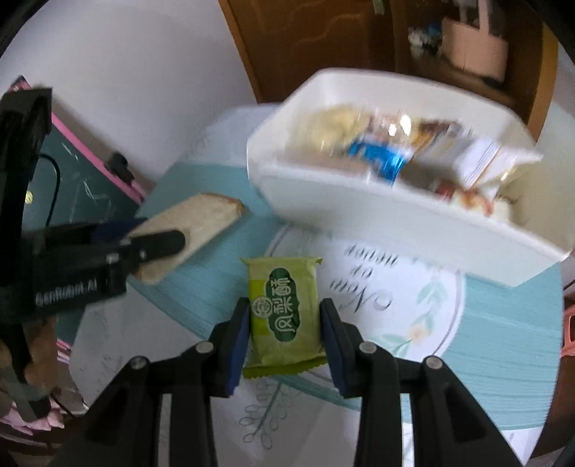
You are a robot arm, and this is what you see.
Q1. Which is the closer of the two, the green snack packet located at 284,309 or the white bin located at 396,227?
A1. the green snack packet

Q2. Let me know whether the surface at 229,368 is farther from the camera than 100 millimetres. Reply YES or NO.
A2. NO

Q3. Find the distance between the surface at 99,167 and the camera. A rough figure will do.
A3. 440 millimetres

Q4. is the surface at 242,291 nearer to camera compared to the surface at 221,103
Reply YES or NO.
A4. YES

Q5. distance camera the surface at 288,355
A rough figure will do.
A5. 98 millimetres

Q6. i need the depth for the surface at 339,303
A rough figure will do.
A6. 192 millimetres

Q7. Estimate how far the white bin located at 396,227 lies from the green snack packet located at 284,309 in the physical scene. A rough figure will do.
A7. 117 millimetres

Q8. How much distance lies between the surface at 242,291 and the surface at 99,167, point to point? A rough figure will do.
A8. 565 millimetres

